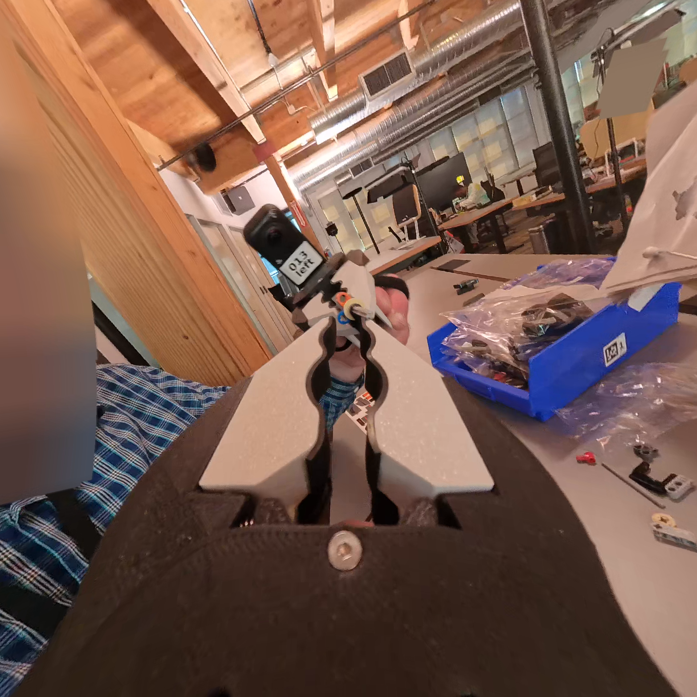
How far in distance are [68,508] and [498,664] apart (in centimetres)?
33.1

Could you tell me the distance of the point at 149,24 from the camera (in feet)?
8.199

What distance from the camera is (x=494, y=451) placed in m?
0.071

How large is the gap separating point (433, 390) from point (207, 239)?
16.118ft

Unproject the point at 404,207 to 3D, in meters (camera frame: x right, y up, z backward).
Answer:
(0.428, 1.085, -2.244)

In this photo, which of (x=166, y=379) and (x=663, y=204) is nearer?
(x=663, y=204)

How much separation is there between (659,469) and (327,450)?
398mm

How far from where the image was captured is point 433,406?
0.083 metres

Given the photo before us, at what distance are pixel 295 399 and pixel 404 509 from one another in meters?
0.041

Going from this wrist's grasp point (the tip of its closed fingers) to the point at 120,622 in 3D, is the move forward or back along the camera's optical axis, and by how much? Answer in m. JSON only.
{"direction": "back", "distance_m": 0.111}

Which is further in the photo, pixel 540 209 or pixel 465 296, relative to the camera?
pixel 540 209

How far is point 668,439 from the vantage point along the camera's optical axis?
0.288m

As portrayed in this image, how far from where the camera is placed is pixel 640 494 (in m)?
0.259

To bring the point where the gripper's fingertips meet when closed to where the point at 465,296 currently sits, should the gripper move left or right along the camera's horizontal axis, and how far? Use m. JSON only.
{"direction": "right", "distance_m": 0.384}

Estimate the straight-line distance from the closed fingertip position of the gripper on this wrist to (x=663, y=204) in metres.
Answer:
0.331

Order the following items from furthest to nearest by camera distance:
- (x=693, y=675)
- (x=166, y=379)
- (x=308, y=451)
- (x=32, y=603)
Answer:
1. (x=166, y=379)
2. (x=32, y=603)
3. (x=693, y=675)
4. (x=308, y=451)

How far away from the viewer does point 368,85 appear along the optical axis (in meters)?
3.849

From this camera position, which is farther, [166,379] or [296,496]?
[166,379]

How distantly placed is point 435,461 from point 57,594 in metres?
0.304

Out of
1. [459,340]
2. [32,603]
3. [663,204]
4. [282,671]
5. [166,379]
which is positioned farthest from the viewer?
[459,340]

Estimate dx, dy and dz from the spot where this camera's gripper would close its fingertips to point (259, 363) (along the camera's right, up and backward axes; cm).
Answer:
(-22.1, -5.3, -56.9)

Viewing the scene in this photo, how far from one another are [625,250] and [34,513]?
587 millimetres

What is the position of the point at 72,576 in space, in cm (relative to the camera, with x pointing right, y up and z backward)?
(-20.6, -17.0, -21.7)

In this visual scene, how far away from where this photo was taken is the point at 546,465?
322 millimetres

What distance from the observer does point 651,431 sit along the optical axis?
296mm

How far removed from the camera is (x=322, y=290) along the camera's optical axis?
0.920ft

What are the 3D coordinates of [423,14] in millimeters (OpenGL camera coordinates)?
(939, 4203, -3682)
